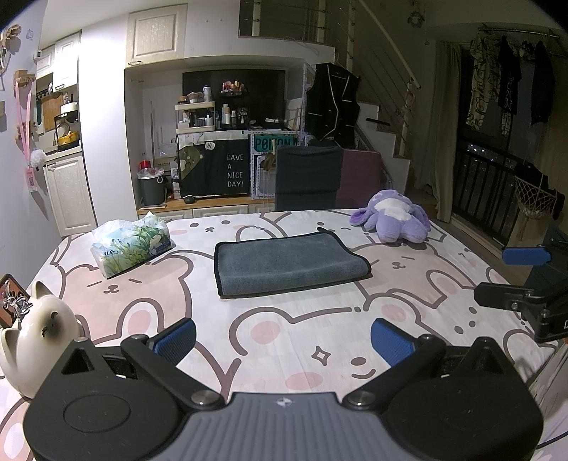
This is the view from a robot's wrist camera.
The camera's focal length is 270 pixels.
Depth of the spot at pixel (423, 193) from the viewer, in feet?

~9.6 ft

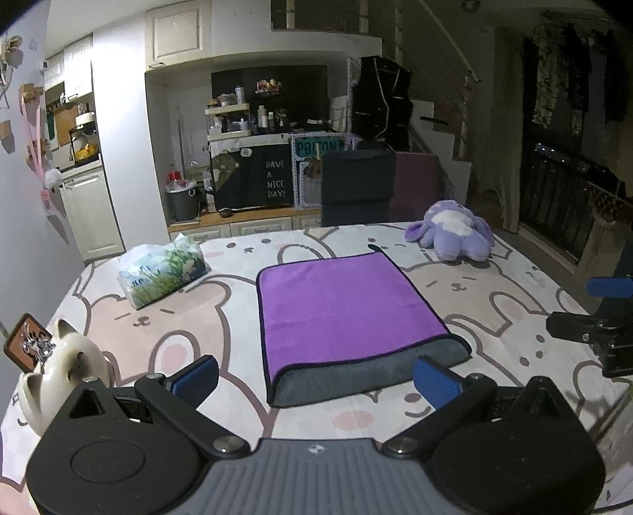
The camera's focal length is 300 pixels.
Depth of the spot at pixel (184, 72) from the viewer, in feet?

~5.6 ft

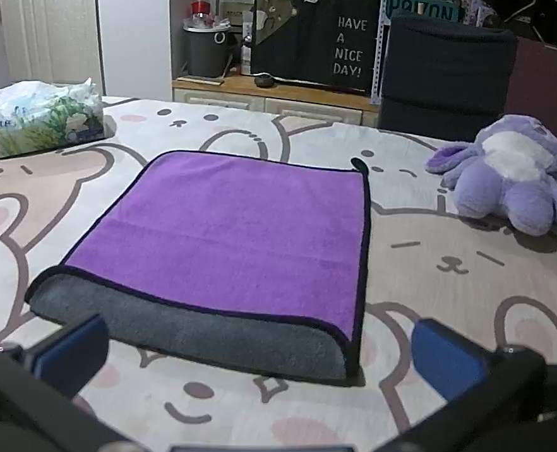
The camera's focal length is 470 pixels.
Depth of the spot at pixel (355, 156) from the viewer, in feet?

~2.2 ft

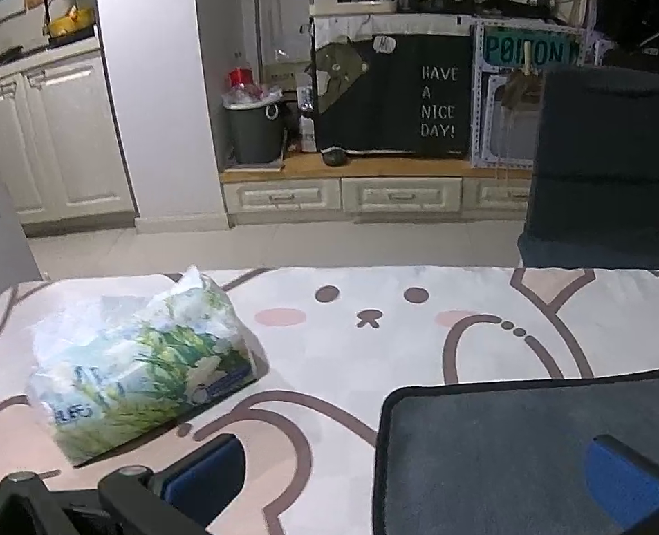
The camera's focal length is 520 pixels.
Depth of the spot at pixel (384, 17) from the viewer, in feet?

~5.9 ft

